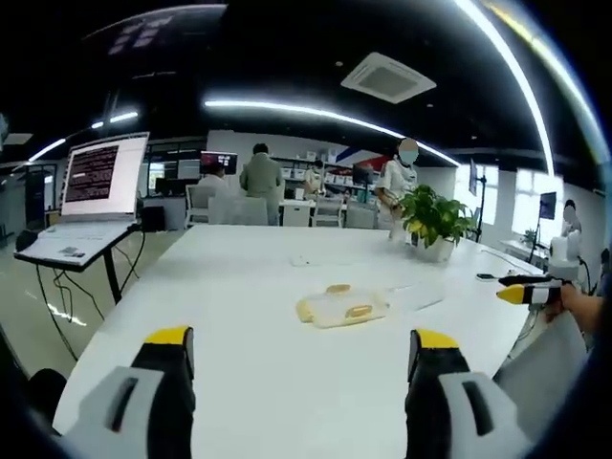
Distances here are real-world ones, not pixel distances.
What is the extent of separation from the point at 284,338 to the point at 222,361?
11.1cm

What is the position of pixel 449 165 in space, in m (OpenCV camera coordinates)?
(4.856, -2.357, 5.028)

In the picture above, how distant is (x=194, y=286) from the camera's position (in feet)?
1.416

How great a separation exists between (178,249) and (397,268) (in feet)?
2.683

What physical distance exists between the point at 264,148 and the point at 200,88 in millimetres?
2241

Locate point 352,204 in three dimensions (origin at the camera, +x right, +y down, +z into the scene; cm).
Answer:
(84.9, -56.7, 334.4)

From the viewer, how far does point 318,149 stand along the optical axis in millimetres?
5835

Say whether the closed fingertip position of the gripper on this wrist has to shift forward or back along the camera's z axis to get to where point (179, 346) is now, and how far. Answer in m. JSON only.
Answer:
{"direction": "back", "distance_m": 0.051}

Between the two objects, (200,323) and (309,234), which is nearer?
(200,323)

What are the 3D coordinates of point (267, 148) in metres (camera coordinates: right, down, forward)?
(-0.500, -1.253, 2.629)

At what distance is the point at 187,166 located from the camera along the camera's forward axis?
4.824 m

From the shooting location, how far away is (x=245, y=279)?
1.650ft

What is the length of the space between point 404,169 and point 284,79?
2722mm

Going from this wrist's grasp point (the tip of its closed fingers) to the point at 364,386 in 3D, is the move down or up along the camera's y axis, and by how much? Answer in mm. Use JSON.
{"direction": "down", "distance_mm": 152}

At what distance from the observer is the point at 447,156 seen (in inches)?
179.76

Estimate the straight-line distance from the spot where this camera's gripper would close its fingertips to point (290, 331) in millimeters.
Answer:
232

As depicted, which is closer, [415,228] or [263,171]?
[415,228]

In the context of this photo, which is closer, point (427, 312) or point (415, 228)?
point (427, 312)

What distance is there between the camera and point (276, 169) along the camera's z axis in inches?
98.84

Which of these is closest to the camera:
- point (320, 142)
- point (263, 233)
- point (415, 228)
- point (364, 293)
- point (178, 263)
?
point (364, 293)

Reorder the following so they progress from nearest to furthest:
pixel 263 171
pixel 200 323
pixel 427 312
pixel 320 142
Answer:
1. pixel 200 323
2. pixel 427 312
3. pixel 263 171
4. pixel 320 142

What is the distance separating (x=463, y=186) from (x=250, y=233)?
6.585 m

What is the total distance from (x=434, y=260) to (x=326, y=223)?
258.3 centimetres

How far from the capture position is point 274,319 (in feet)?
1.164

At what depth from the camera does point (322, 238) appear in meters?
1.014

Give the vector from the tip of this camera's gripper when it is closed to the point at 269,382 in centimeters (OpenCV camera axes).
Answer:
(-4.1, 14.0, 8.7)

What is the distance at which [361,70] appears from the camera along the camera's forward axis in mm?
1765
